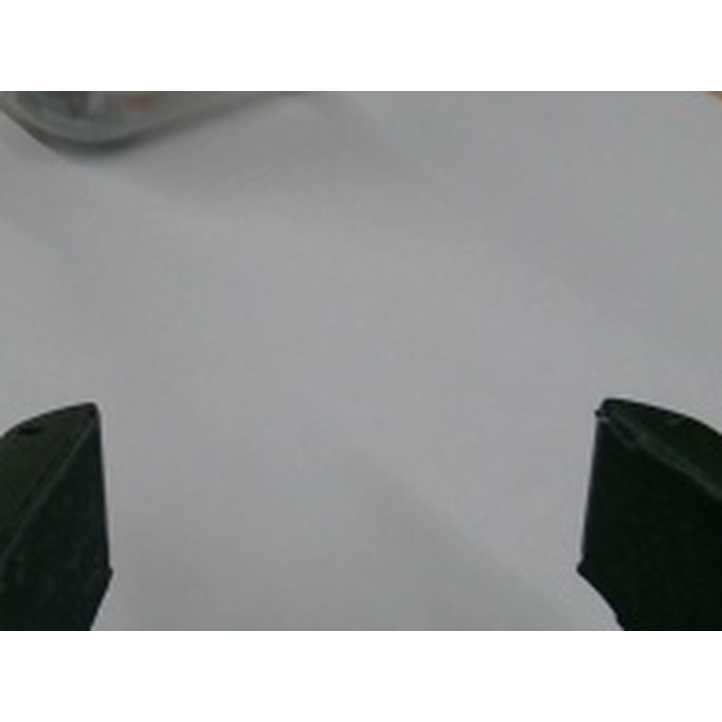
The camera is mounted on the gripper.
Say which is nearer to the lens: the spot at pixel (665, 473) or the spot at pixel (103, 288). the spot at pixel (665, 473)
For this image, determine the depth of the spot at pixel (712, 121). 0.364 meters
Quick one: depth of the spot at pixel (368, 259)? 0.235 meters
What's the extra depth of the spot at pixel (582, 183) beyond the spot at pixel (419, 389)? 0.095 meters
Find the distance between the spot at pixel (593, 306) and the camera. 0.246 meters
